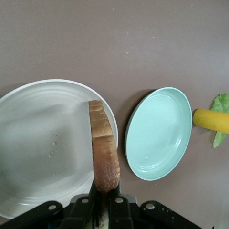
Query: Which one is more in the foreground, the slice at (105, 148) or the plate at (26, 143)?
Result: The slice is nearer the lens.
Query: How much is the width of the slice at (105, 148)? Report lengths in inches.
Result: Best guess: 0.7 inches.
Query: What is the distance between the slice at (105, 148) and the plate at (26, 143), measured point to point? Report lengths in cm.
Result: It comes to 16.1 centimetres.
